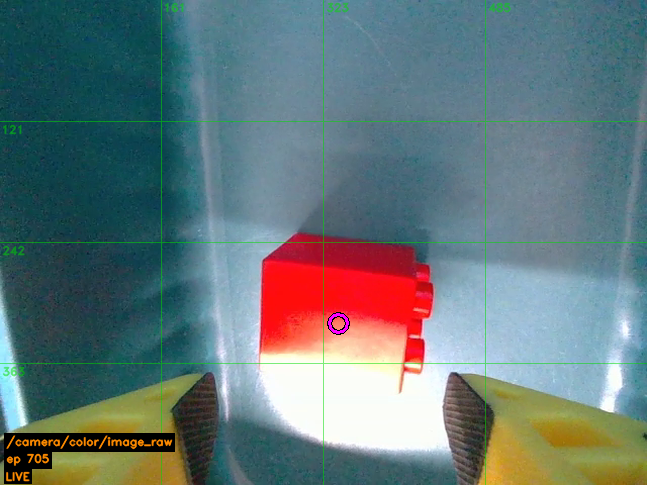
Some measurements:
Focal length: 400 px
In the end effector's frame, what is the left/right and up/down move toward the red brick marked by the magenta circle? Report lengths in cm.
0.2 centimetres right; 1.0 centimetres up.

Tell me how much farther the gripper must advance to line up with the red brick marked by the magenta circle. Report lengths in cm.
1.3 centimetres.

